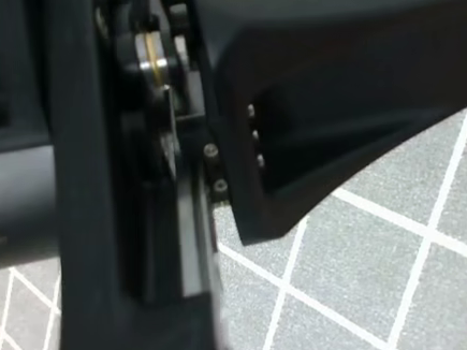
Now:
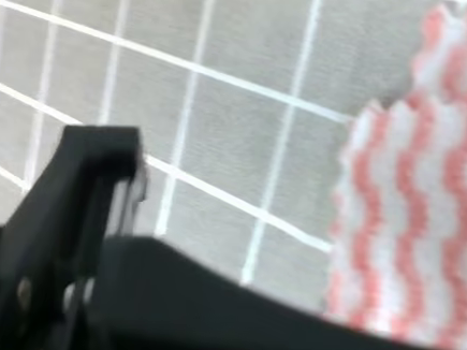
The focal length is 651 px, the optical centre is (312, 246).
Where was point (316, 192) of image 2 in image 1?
out of view
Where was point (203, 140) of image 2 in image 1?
hidden
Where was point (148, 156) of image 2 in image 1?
hidden
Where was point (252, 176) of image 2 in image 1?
[416, 189]
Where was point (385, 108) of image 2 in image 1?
out of view
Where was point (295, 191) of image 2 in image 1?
out of view
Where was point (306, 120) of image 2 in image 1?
out of view
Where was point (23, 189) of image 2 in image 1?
hidden
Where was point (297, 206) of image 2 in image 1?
out of view
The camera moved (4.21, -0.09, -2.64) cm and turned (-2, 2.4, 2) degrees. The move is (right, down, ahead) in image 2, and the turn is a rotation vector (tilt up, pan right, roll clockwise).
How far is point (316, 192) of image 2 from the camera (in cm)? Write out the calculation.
Same point in image 1: out of view, so can't triangulate
Depth by eye ≈ 20.3 cm
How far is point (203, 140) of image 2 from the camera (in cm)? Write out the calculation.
Same point in image 1: hidden, so can't triangulate
Depth by eye ≈ 23.4 cm
